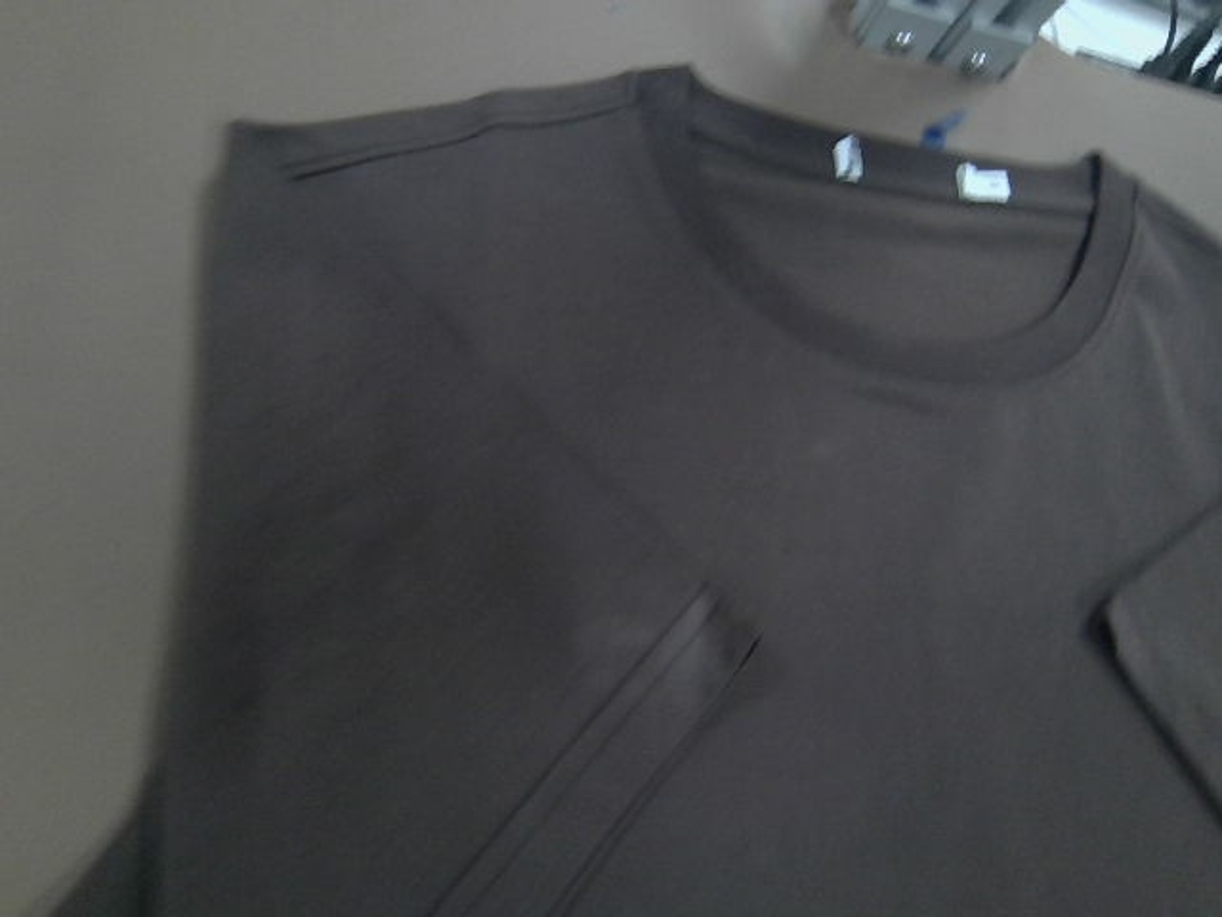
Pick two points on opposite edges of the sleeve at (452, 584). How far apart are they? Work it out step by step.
Actual size ≈ 15.6 cm
Edge pixels: (189, 527), (750, 650)
Size in pixels = √((750 - 189)² + (650 - 527)²) = 574 px
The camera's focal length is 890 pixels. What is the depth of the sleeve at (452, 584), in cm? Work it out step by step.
Depth = focal length · actual size / size in pixels = 890 · 15.6 / 574 = 24.2 cm
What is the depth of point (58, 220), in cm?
24.5
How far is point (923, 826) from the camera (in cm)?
25.2
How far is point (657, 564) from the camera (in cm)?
25.8
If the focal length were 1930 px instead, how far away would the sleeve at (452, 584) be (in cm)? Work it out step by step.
Depth = focal length · actual size / size in pixels = 1930 · 15.6 / 574 = 52.5 cm
